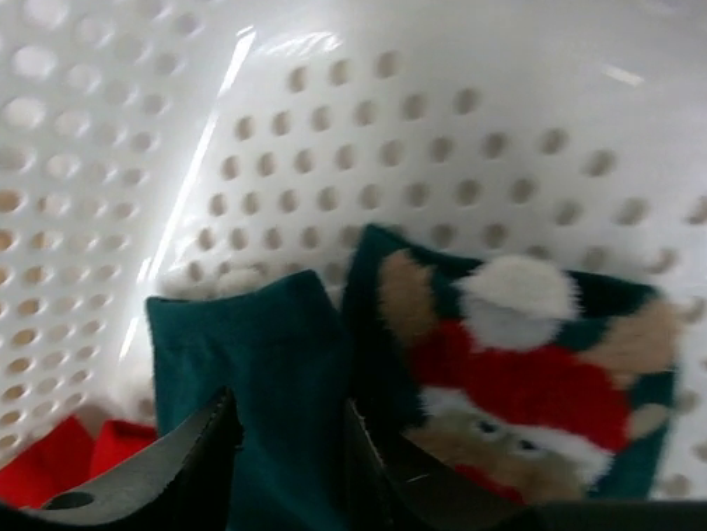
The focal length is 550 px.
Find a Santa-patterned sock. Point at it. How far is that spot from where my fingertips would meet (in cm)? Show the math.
Where the fingertips would meet: at (288, 395), depth ~ 14.9 cm
Santa-patterned sock: at (525, 370), depth ~ 11.7 cm
Forward = object depth - fingertip depth = 11.7 - 14.9 = -3.2 cm
Right of the fingertips ~ 5.1 cm
Down from the fingertips ~ -0.9 cm
Distance = sqrt(forward**2 + right**2 + down**2) = sqrt((-3.2)**2 + 5.1**2 + (-0.9)**2) = 6.1 cm
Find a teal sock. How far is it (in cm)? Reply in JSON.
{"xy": [273, 343], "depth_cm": 14.7}
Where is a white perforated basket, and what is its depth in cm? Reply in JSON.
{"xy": [58, 157], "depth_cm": 13.7}
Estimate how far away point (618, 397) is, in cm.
11.0
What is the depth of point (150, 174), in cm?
16.0
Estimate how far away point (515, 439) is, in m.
0.123
